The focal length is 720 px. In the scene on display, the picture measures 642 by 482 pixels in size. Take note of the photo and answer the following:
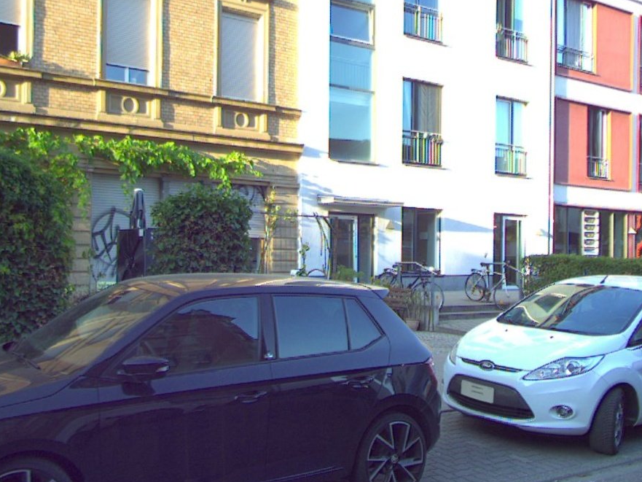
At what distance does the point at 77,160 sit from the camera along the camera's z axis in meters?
15.0

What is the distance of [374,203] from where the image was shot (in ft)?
65.9

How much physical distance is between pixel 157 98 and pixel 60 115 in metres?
2.39

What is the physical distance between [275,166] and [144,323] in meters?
14.3

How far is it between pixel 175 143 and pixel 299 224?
396 cm

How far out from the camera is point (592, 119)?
26.7 meters

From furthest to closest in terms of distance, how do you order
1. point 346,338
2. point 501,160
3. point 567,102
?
point 567,102, point 501,160, point 346,338

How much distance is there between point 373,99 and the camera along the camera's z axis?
20147 mm

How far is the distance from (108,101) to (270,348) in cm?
1232

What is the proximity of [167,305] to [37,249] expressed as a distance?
430cm

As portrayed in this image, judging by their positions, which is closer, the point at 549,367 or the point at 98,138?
the point at 549,367

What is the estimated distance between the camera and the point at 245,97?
57.3 feet

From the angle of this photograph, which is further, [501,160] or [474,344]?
[501,160]

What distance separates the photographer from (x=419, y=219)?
2440 cm

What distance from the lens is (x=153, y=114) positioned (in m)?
16.1

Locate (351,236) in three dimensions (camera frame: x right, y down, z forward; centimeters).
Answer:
(78, -12, 1967)

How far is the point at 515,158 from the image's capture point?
2376 cm

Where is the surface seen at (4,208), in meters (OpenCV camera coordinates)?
(-3.46, -0.34, 7.54)

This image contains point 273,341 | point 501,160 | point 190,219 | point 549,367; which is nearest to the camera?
point 273,341

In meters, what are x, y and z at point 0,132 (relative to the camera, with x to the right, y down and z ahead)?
(-6.46, -2.11, 13.95)

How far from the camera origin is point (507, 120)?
23579 millimetres

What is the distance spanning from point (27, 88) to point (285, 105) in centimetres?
643
